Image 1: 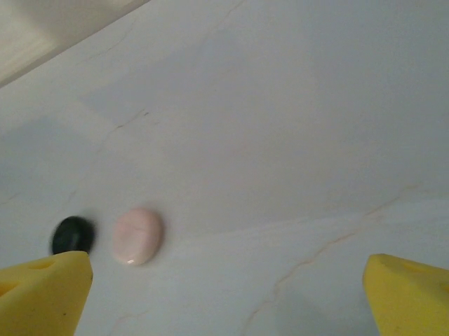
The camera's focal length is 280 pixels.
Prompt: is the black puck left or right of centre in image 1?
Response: Left

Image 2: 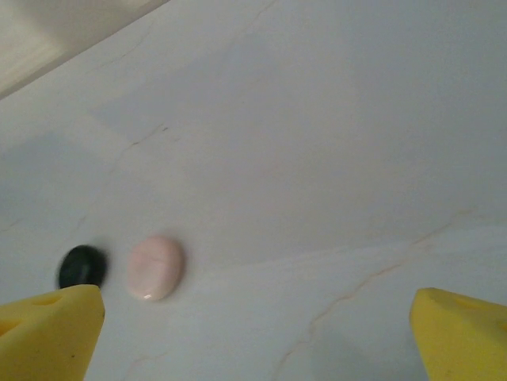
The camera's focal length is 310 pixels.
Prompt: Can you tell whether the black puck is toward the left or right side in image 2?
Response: Left

